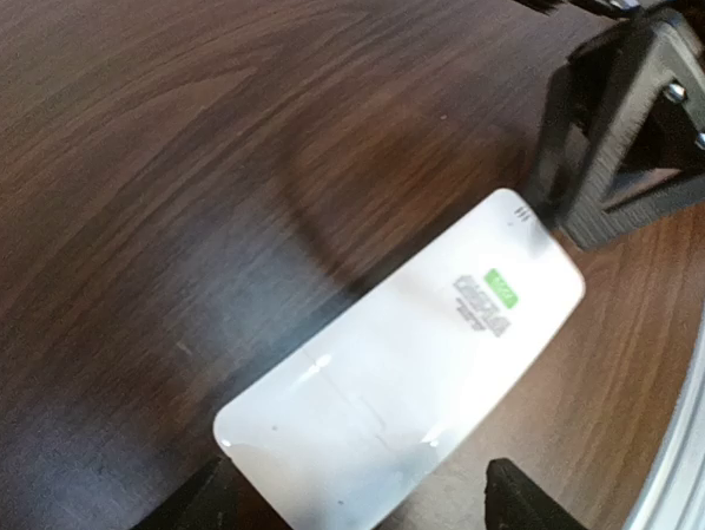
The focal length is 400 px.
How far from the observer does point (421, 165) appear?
16.1 centimetres

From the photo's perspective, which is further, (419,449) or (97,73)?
(97,73)

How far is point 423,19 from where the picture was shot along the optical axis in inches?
7.92

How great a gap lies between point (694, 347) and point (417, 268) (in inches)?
7.57

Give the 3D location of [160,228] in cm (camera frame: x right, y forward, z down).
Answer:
(-6.7, 12.8, -1.3)

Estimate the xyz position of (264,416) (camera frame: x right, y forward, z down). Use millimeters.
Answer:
(-24, 102, 41)

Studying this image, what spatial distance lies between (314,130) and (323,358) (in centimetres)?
9.3

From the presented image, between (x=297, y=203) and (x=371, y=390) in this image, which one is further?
(x=297, y=203)

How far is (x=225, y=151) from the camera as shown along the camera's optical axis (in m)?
0.144

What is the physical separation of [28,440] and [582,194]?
0.683 ft

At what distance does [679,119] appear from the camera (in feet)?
0.347

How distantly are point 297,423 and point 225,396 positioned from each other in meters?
0.028

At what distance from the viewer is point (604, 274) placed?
167mm

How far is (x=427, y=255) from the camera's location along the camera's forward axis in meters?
0.127

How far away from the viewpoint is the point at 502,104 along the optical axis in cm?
18.8

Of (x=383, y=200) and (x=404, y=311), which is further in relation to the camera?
(x=383, y=200)

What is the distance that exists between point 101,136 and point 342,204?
10.4 cm

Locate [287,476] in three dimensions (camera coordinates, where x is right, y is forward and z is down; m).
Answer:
(-0.018, 0.097, 0.057)

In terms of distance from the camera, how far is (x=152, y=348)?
11.5 cm

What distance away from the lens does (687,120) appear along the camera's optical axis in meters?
0.103

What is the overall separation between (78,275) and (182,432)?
6.5 centimetres
